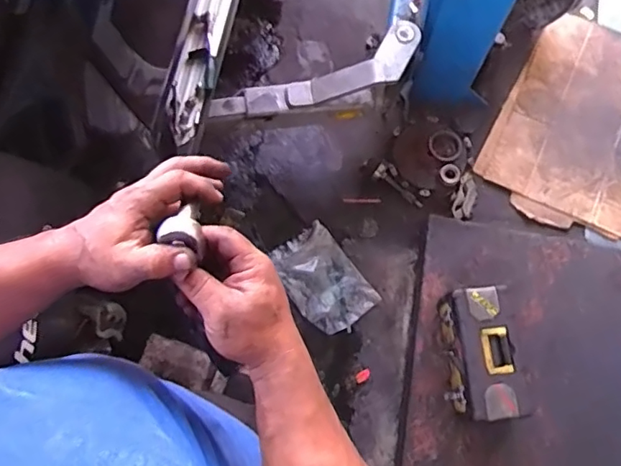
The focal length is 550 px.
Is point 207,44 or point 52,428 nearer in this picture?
point 52,428

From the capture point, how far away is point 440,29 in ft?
5.175

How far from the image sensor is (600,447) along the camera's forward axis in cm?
153.5

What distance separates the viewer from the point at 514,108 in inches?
77.71

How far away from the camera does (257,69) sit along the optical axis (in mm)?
2006

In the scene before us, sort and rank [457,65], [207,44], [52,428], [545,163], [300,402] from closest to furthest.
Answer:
[52,428] → [300,402] → [207,44] → [457,65] → [545,163]

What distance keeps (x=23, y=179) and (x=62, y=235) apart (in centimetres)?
30.5

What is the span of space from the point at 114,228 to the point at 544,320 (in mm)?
1525

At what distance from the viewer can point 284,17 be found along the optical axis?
2089 millimetres

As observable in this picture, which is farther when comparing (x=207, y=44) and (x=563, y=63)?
(x=563, y=63)

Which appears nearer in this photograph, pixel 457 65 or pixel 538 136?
pixel 457 65

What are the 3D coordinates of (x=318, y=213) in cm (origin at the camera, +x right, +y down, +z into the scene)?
(2.8, -6.7, 187.0)

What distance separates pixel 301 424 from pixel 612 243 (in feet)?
5.551

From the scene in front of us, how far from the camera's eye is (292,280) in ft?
5.805

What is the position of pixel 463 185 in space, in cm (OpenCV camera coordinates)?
(50.6, -15.8, 182.5)

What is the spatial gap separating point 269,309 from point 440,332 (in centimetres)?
129.7

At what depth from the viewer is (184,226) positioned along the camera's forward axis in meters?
0.435

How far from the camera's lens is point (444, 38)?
5.236 feet

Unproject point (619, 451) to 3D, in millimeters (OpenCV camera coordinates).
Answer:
(857, 606, 1530)

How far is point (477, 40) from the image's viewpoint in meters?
1.599

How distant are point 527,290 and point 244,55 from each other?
50.35 inches

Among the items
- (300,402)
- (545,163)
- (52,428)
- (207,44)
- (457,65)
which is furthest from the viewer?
(545,163)

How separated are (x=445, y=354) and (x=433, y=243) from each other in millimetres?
368
